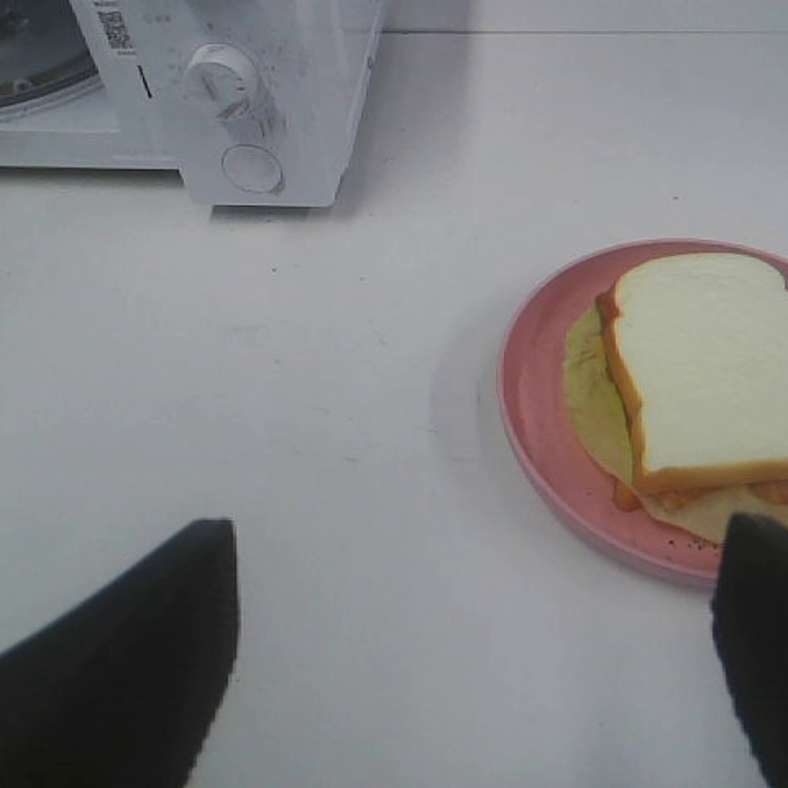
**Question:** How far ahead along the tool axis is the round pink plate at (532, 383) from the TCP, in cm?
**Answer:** 30.0 centimetres.

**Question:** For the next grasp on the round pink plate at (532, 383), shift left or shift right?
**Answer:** Right.

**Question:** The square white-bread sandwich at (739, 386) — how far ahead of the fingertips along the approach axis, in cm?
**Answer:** 25.0 centimetres.

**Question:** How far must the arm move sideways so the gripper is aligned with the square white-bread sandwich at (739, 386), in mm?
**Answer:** Right: 127 millimetres.

